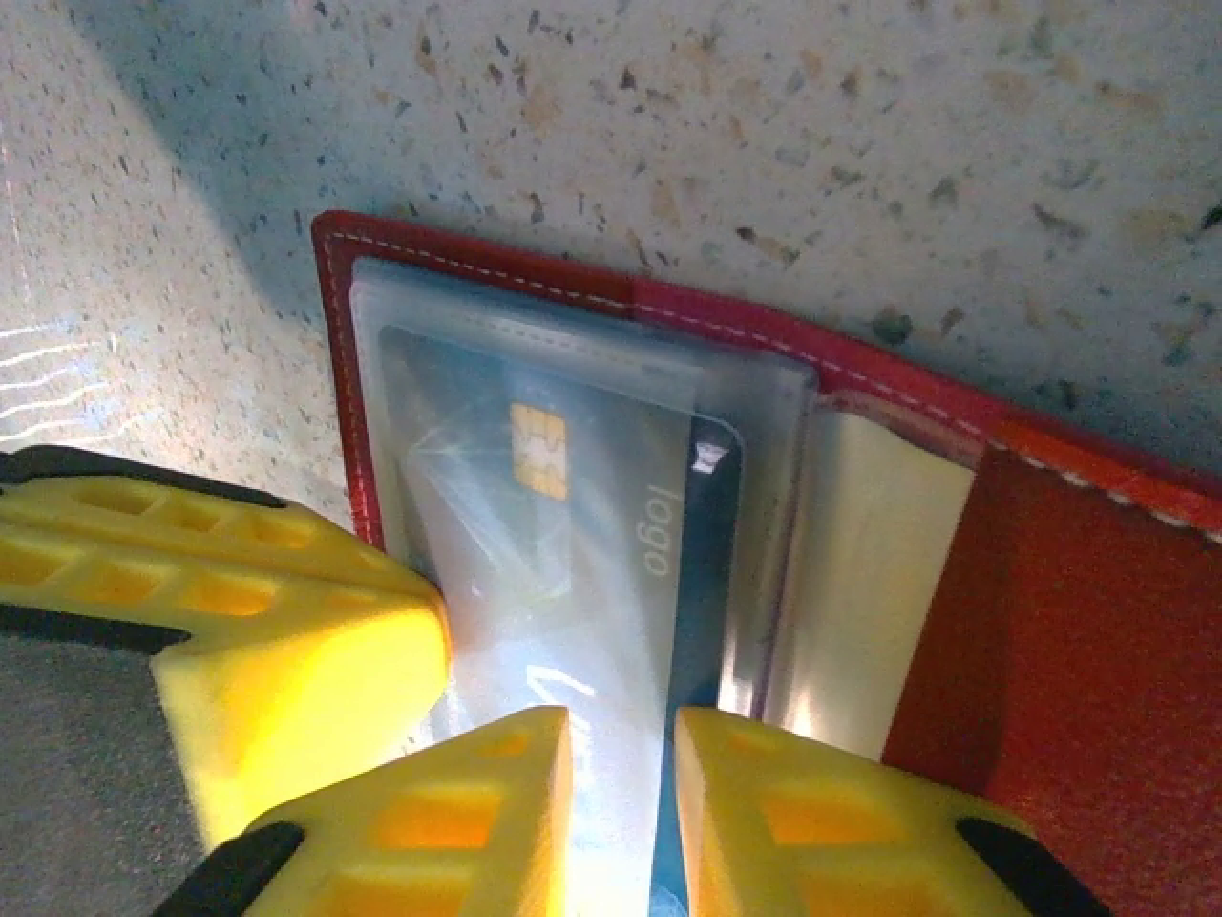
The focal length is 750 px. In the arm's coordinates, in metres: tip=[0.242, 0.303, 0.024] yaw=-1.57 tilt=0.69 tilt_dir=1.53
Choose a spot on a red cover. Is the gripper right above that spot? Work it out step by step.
Red cover: pixel (1051, 476)
Going straight down, the gripper lands at: (641, 728)
Error right in the picture ~ 0.037 m
Error up in the picture ~ 0.045 m
Picture right, in the arm's axes = (cos(yaw), sin(yaw)) = (cos(-1.57), sin(-1.57)) = (0.001, -1.000)
Picture up, in the arm's axes = (-sin(yaw), cos(yaw)) = (1.000, 0.001)
Move = error right * picture right + error up * picture up = 0.037 * (0.001, -1.000) + 0.045 * (1.000, 0.001) = (0.045, -0.037) m
Target = tip + move = (0.242, 0.303) + (0.045, -0.037) = (0.287, 0.266) m
Distance to move = sqrt(0.045**2 + (-0.037)**2) = 0.058 m
Lined up (within 0.02 m)? 0.058 >= 0.02, so no
